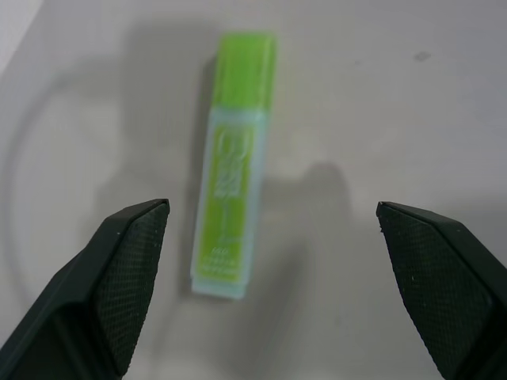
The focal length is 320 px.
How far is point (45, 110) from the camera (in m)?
0.167
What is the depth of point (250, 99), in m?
0.125
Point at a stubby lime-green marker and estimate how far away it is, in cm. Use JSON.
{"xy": [226, 227], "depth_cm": 12.8}
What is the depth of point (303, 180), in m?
0.138
